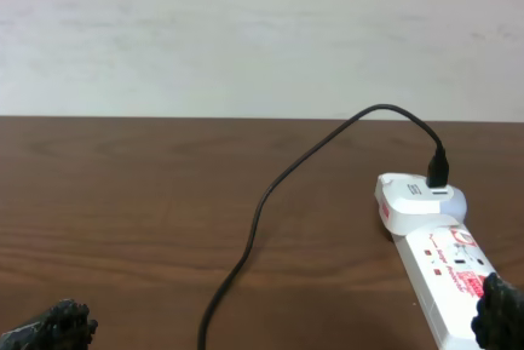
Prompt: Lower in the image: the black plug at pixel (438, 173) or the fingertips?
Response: The fingertips

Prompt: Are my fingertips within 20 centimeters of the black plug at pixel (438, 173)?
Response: No

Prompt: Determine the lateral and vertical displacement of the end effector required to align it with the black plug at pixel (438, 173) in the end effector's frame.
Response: Right by 14.7 centimeters, down by 6.4 centimeters

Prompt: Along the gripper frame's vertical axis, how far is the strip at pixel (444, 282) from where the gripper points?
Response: Down by 12.1 centimeters

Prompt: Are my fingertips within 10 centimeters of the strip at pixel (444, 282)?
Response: No

